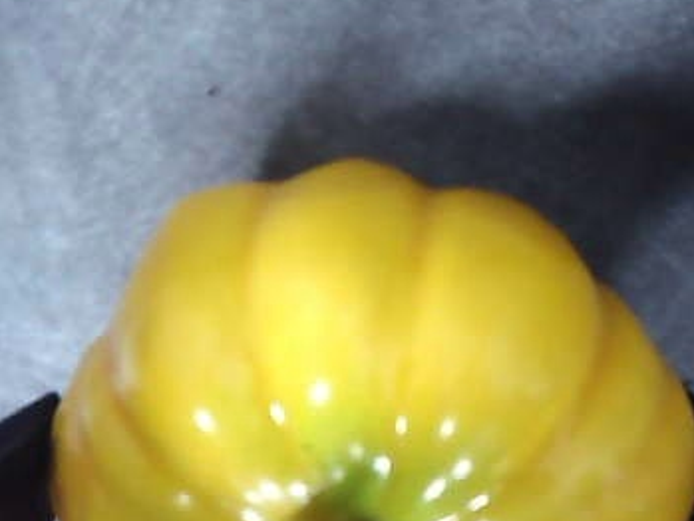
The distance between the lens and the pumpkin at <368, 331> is 3.5 inches.
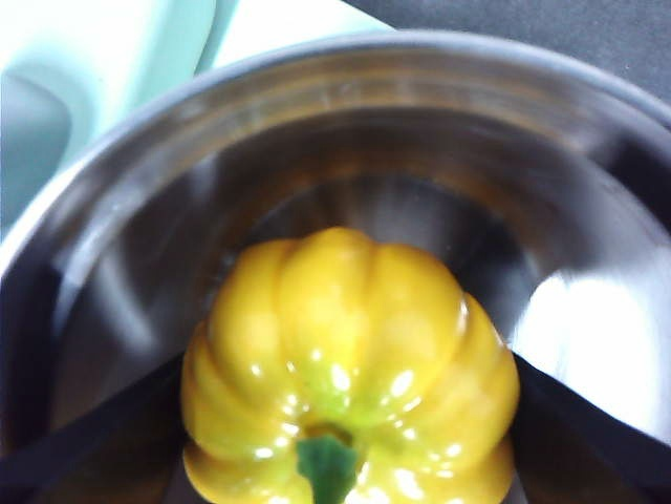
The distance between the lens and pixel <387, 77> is 4.3 inches.
